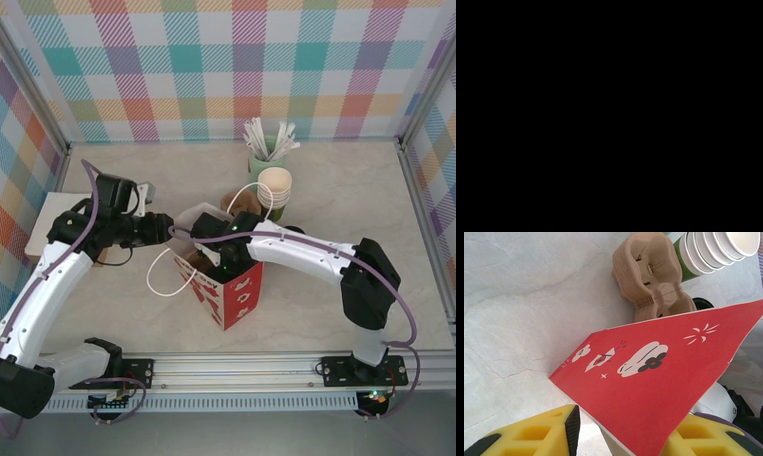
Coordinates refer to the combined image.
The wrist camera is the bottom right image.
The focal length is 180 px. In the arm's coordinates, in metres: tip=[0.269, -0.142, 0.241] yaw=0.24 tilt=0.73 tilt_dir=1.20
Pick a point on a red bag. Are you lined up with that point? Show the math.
Red bag: pixel (660, 391)
Spot straight below the gripper: (612, 413)
Offset right in the image ≈ 0.011 m
Offset up in the image ≈ 0.013 m
Image right, in the arm's axes = (cos(yaw), sin(yaw)) = (cos(0.24), sin(0.24)) = (0.971, 0.238)
Image up, in the arm's axes = (-sin(yaw), cos(yaw)) = (-0.238, 0.971)
Move = offset right * image right + offset up * image up = 0.011 * (0.971, 0.238) + 0.013 * (-0.238, 0.971) = (0.008, 0.015) m
Target = tip + move = (0.269, -0.142) + (0.008, 0.015) = (0.277, -0.127) m
Length of the move = sqrt(0.008^2 + 0.015^2) = 0.017 m
Lined up (within 0.02 m)? 0.017 < 0.02, so yes
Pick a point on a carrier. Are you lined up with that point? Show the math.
Carrier: pixel (651, 278)
Spot straight below the gripper: (612, 413)
Offset right in the image ≈ 0.169 m
Offset up in the image ≈ 0.185 m
Image right, in the arm's axes = (cos(yaw), sin(yaw)) = (cos(0.24), sin(0.24)) = (0.971, 0.238)
Image up, in the arm's axes = (-sin(yaw), cos(yaw)) = (-0.238, 0.971)
Move = offset right * image right + offset up * image up = 0.169 * (0.971, 0.238) + 0.185 * (-0.238, 0.971) = (0.120, 0.220) m
Target = tip + move = (0.269, -0.142) + (0.120, 0.220) = (0.389, 0.078) m
Length of the move = sqrt(0.120^2 + 0.220^2) = 0.251 m
Lined up (within 0.02 m)? 0.251 >= 0.02, so no
